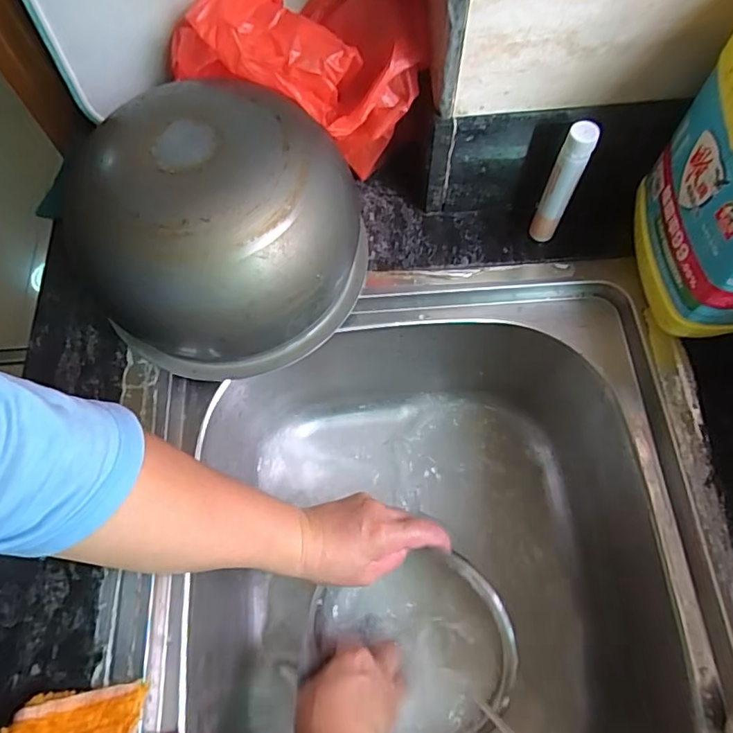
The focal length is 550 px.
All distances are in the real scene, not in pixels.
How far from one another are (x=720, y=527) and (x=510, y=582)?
24.4cm

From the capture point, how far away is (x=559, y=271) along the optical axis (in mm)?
468

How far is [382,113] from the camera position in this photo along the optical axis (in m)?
0.417

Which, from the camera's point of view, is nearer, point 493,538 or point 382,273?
point 382,273

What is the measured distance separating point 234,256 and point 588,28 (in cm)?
26.7

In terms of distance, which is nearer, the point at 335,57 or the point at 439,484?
the point at 335,57

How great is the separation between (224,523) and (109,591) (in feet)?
0.319

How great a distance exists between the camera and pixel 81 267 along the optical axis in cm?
40.6

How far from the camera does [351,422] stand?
1.992ft

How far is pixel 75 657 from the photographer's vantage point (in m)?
0.364

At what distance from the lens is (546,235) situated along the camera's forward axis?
0.473 metres

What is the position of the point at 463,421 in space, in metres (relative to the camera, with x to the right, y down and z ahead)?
(0.106, 0.061, 0.604)

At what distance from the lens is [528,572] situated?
57.2 centimetres

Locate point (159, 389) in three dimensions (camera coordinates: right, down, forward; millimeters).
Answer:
(-165, 18, 438)

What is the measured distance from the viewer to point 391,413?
609 mm

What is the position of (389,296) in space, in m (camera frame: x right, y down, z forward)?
(0.020, -0.059, 0.468)

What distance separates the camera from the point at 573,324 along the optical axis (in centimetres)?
47.2

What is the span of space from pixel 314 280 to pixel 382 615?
12.49 inches

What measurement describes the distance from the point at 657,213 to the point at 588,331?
0.348ft

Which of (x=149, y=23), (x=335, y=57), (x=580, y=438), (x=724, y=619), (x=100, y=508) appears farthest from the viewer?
(x=580, y=438)

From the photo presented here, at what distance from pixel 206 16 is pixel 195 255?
18.6 cm

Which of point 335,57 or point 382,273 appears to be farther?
point 382,273

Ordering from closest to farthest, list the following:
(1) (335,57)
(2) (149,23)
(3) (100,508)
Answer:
(3) (100,508) → (1) (335,57) → (2) (149,23)
